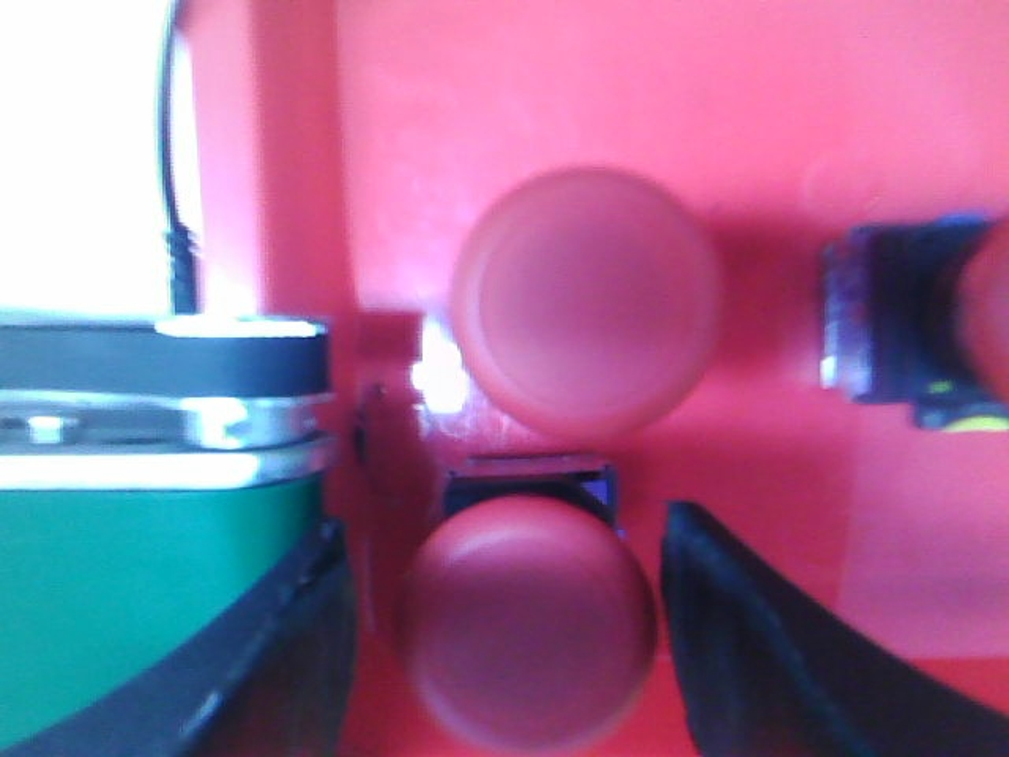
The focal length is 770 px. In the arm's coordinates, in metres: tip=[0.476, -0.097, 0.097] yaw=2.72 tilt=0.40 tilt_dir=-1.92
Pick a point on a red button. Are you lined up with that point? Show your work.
Red button: pixel (527, 639)
Spot straight below the gripper: (519, 573)
Error right in the image ≈ 0.001 m
Error up in the image ≈ -0.007 m
Image right, in the arm's axes = (cos(yaw), sin(yaw)) = (cos(2.72), sin(2.72)) = (-0.912, 0.409)
Image up, in the arm's axes = (-sin(yaw), cos(yaw)) = (-0.409, -0.912)
Move = error right * image right + error up * image up = 0.001 * (-0.912, 0.409) + (-0.007) * (-0.409, -0.912) = (0.002, 0.007) m
Target = tip + move = (0.476, -0.097) + (0.002, 0.007) = (0.478, -0.090) m
Length of the move = sqrt(0.002^2 + 0.007^2) = 0.007 m
Lined up (within 0.02 m)? 0.007 < 0.02, so yes
